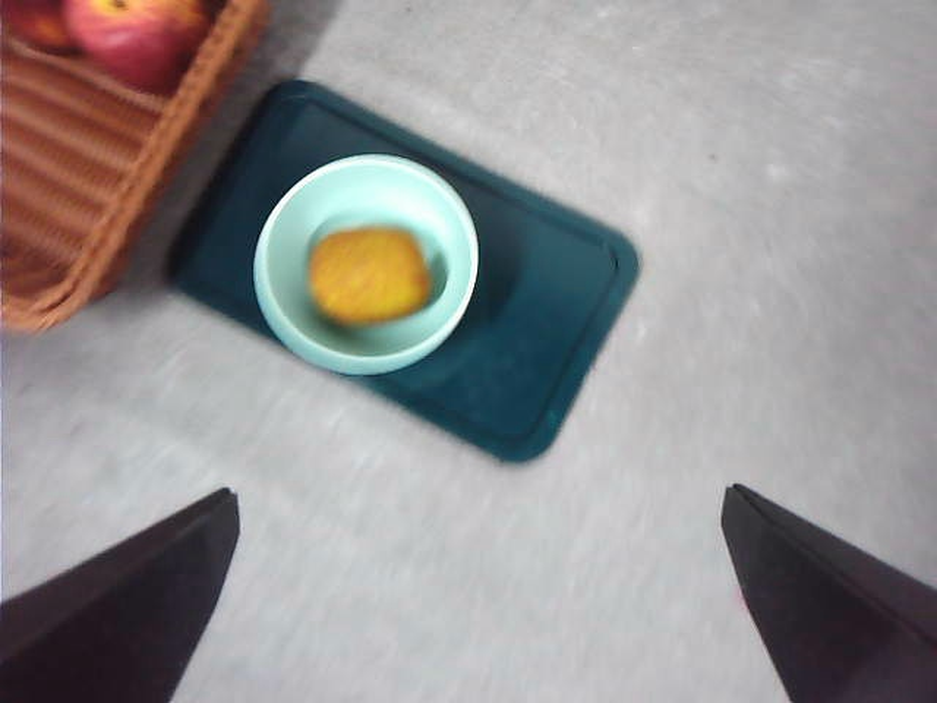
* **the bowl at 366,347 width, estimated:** 12.1 cm
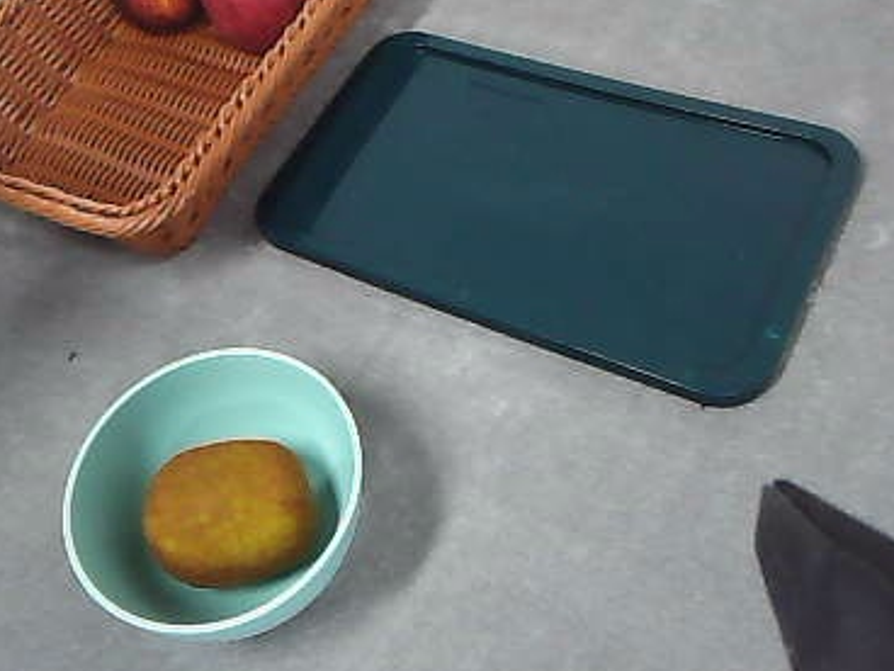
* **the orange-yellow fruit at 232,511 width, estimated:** 6.9 cm
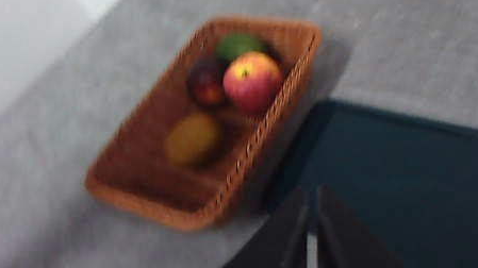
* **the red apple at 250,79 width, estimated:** 6.6 cm
